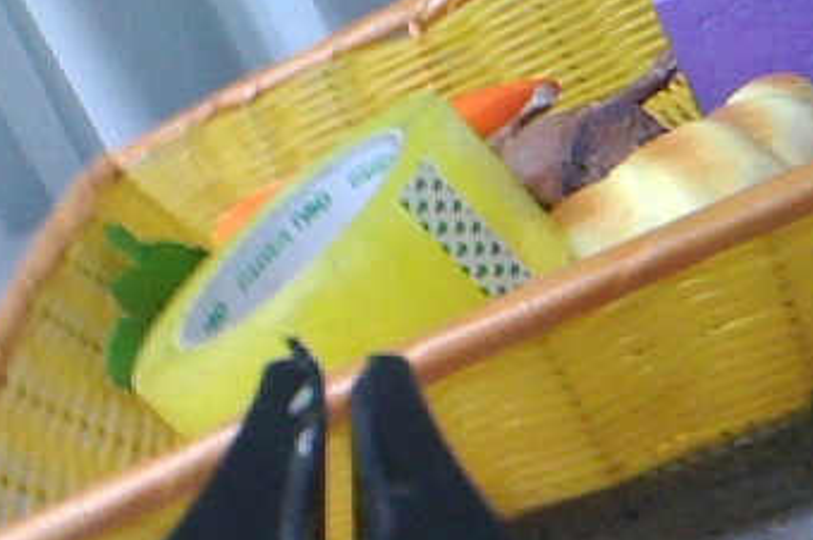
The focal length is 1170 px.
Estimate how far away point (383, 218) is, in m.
0.267
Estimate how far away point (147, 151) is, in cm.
50.9
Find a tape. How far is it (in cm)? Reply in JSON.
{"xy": [405, 228], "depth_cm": 26.7}
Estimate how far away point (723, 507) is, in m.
0.249
